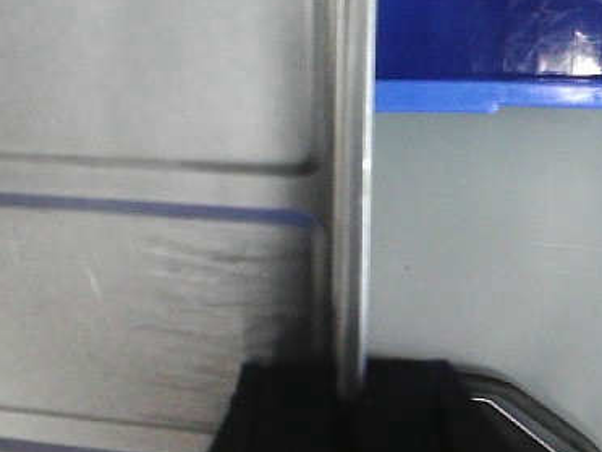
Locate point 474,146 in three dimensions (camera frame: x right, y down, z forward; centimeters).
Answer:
(19.0, -8.7, 86.7)

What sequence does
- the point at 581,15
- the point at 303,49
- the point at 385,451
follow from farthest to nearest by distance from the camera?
the point at 581,15 → the point at 303,49 → the point at 385,451

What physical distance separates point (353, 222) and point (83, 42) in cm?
5.2

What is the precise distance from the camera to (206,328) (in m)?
0.134

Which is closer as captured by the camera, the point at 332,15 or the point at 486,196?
the point at 332,15

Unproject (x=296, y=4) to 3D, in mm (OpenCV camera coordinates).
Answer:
(-1, -33, 119)

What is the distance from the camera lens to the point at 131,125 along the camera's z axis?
129 millimetres

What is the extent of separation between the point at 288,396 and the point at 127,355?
0.147 feet

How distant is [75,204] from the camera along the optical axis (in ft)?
0.443

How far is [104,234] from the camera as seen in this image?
0.135 m

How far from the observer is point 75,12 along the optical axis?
0.127m

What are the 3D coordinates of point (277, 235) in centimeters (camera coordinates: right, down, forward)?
(-0.4, 0.2, 12.8)

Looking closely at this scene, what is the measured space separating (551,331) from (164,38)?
2.769 feet

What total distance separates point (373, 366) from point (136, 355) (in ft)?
0.153

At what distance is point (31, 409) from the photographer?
0.147 metres

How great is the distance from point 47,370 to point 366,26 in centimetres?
8.1

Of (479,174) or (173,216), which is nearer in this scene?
(173,216)

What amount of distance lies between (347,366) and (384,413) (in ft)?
0.040

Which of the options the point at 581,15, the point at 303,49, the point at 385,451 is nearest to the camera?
the point at 385,451

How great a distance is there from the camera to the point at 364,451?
9.4 cm

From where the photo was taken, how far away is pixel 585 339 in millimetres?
890

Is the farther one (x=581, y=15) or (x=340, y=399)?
(x=581, y=15)

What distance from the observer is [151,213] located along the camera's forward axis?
5.20 inches
